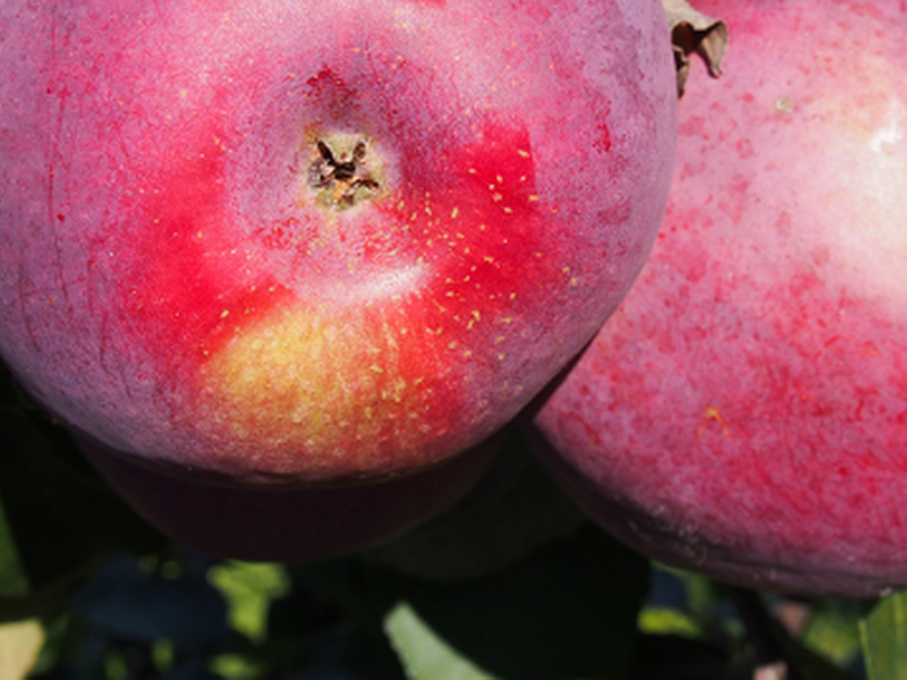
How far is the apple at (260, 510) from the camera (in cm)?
30.9
